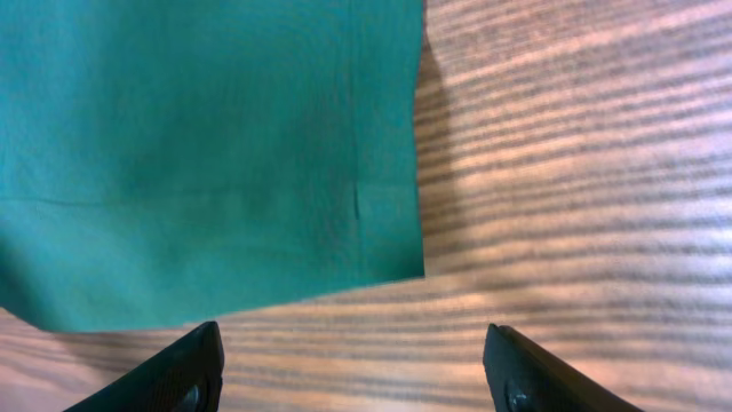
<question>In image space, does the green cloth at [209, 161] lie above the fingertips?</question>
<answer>yes</answer>
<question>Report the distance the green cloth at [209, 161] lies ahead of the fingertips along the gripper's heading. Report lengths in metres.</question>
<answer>0.074</answer>
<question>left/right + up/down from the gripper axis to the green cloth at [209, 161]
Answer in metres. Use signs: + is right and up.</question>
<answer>(-0.063, 0.024)</answer>
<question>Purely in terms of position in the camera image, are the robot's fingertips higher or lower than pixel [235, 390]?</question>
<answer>higher</answer>
